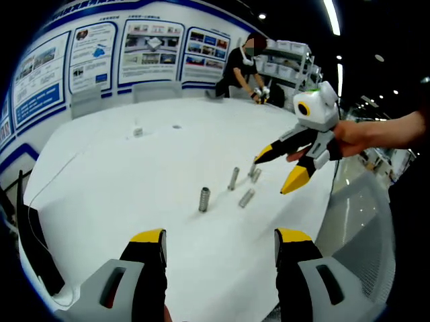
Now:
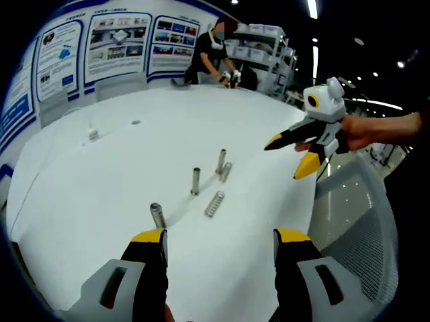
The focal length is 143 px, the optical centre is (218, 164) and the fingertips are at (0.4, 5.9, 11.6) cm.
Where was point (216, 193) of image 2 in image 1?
[248, 190]
